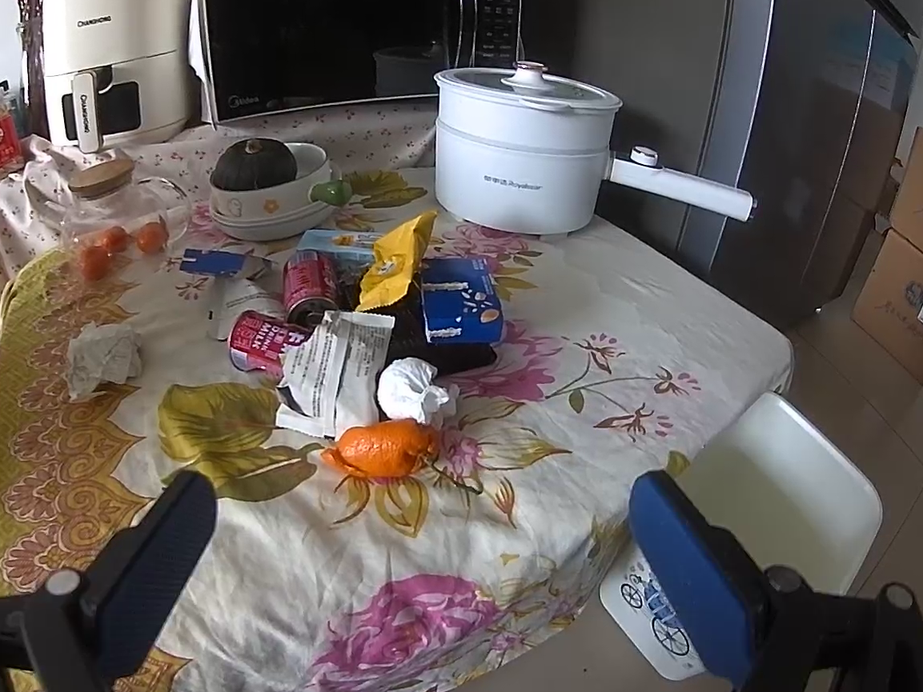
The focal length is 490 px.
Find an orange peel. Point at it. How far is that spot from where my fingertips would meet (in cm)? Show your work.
Where the fingertips would meet: pixel (420, 465), depth: about 13.1 cm
Orange peel: pixel (383, 448), depth: about 30.4 cm
Forward = object depth - fingertip depth = 30.4 - 13.1 = 17.3 cm
Right of the fingertips: about -2.3 cm
Down from the fingertips: about 3.5 cm
Straight-line distance = sqrt(forward^2 + right^2 + down^2) = sqrt(17.3^2 + (-2.3)^2 + 3.5^2) = 17.8 cm
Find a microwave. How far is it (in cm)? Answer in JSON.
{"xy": [355, 26], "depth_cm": 56.0}
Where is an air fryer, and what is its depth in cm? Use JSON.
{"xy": [111, 58], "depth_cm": 50.8}
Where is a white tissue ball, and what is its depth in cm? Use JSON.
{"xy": [411, 390], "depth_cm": 32.6}
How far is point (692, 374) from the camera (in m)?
0.399
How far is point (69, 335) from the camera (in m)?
0.417
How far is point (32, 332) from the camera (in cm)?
41.8
